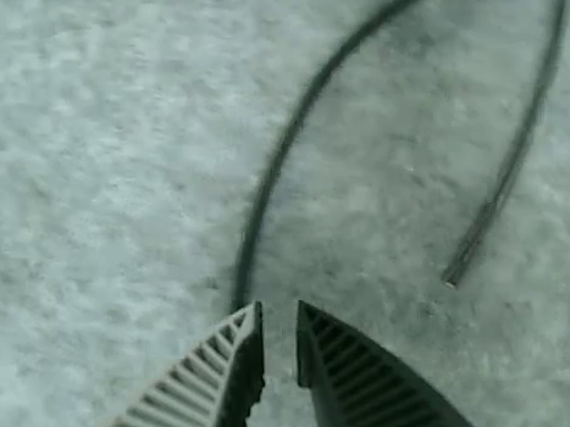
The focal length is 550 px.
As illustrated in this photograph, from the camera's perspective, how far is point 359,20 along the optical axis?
0.536 feet

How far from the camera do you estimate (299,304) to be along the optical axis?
12.8 centimetres

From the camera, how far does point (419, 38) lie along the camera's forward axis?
0.543ft

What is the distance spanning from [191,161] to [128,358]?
0.06m

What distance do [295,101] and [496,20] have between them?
69mm

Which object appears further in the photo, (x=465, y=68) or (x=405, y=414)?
(x=465, y=68)

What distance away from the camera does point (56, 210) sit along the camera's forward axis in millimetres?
151

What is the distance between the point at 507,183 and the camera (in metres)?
0.17

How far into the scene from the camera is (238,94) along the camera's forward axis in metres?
0.16

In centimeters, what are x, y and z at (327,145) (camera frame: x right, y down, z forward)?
(1.2, -2.0, 16.0)

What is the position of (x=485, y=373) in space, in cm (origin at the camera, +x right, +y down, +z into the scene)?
(5.9, 4.8, 16.0)

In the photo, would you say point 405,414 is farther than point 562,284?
No

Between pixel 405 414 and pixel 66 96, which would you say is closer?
pixel 405 414

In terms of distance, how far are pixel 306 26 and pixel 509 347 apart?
11.3 centimetres

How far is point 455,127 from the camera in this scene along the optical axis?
164mm

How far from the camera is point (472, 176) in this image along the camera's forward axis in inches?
6.45

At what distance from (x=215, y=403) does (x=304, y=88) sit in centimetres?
9.8

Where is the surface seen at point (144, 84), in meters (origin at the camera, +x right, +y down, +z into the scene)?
(-0.039, -0.035, 0.156)

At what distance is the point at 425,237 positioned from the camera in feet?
0.53

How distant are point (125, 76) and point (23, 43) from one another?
0.089ft

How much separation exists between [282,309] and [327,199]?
0.03 meters
